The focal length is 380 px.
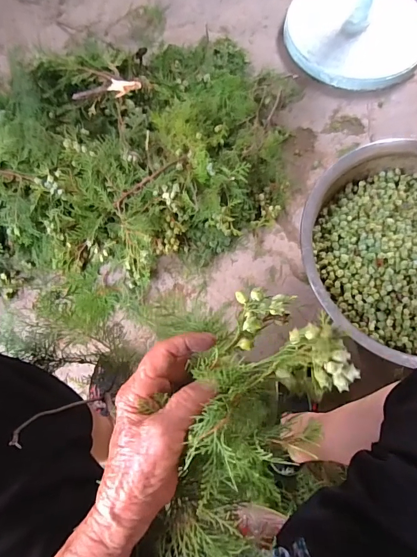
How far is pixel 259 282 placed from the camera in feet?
2.785

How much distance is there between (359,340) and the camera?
25.58 inches

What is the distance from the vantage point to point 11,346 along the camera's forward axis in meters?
0.493

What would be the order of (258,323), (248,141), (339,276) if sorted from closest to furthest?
(258,323)
(339,276)
(248,141)

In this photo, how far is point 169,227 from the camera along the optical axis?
821mm

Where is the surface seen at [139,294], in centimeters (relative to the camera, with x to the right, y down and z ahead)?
(-14.9, 3.7, 83.3)

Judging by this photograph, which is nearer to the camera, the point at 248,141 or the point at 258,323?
the point at 258,323

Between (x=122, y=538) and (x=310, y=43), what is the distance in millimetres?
1156

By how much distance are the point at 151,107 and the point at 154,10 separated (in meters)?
0.370

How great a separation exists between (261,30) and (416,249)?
809 millimetres

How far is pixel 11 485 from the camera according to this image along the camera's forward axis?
0.333m

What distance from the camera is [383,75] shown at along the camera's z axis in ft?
3.315

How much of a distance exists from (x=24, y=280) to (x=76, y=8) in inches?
31.46

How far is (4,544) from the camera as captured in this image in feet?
1.031

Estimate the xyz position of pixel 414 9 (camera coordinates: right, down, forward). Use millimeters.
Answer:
(569, -741, 1053)

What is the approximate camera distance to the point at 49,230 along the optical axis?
779 millimetres

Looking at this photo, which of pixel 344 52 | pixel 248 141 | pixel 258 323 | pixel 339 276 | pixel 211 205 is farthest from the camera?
pixel 344 52

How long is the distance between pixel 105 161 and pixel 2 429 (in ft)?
1.897

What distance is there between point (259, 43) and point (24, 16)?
0.662 metres

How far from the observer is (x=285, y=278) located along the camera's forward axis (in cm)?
85.3

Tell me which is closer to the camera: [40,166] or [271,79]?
[40,166]

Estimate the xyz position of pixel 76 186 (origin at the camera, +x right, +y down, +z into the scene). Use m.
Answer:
(-0.255, -0.179, 0.758)

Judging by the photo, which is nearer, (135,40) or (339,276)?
(339,276)
